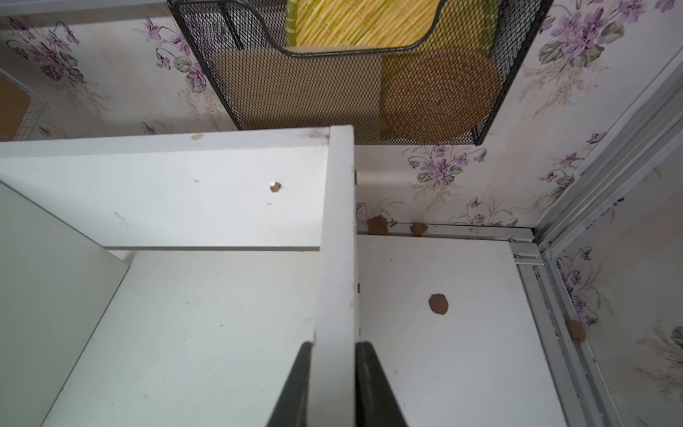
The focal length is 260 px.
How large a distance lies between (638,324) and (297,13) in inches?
21.44

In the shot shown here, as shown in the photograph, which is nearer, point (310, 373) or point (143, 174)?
point (310, 373)

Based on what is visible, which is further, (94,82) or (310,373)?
(94,82)

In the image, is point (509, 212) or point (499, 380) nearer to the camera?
point (499, 380)

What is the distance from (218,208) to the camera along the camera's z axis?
0.146 metres

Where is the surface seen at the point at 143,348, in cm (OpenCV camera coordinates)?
(-13.1, 8.3, 17.3)

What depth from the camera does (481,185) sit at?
0.457 meters

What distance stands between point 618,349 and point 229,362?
1.724 ft

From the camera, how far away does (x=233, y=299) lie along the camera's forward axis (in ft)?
0.595

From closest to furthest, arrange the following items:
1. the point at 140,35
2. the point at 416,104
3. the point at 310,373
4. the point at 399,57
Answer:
the point at 310,373, the point at 399,57, the point at 416,104, the point at 140,35

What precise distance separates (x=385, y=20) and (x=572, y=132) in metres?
0.311

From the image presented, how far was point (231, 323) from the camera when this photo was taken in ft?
0.573

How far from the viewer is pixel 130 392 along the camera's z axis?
0.526 feet

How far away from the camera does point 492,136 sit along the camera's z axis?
1.260 ft

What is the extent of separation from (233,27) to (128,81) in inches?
10.48

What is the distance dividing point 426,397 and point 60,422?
368 mm

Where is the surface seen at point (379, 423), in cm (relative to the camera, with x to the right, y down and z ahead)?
(0.7, 3.7, 5.2)

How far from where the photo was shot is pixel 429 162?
431mm

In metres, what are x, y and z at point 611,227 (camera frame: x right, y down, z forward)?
(0.395, 0.018, 0.406)

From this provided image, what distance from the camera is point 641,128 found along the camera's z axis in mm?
332

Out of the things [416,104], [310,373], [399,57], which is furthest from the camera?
[416,104]

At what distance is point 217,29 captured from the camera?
209mm

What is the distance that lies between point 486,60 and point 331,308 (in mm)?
229
